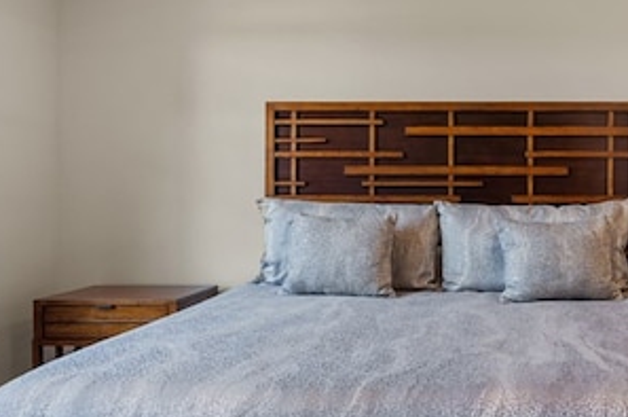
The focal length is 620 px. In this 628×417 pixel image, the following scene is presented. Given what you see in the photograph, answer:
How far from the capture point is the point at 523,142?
3014mm

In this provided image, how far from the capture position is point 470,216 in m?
2.71

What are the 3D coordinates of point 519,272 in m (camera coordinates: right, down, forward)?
(0.84, 0.26, 2.40)

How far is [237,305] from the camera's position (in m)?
2.43

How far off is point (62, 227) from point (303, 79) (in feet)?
5.01

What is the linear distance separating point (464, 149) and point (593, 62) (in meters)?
0.81

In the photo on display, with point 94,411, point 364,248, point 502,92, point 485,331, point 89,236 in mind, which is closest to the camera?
point 94,411

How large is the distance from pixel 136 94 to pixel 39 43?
51 centimetres

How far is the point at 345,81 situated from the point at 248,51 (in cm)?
55

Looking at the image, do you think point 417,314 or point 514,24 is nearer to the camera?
point 417,314

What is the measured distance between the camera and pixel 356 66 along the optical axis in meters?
3.28

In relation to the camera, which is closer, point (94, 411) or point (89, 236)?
point (94, 411)

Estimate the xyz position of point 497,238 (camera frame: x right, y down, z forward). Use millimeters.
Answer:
(808, 129, 2593)

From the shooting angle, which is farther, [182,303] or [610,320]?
[182,303]

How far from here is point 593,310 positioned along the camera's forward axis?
2.14 meters

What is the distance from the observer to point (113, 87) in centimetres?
361

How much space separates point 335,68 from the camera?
10.8ft

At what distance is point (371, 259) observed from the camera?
2.60 metres

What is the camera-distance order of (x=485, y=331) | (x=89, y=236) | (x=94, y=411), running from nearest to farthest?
(x=94, y=411) → (x=485, y=331) → (x=89, y=236)

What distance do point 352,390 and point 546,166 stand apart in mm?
2018

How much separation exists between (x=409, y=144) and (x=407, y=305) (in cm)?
109

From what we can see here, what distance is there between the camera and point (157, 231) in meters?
3.56

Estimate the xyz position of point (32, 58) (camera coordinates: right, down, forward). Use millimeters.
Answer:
(-1370, -763, 3496)
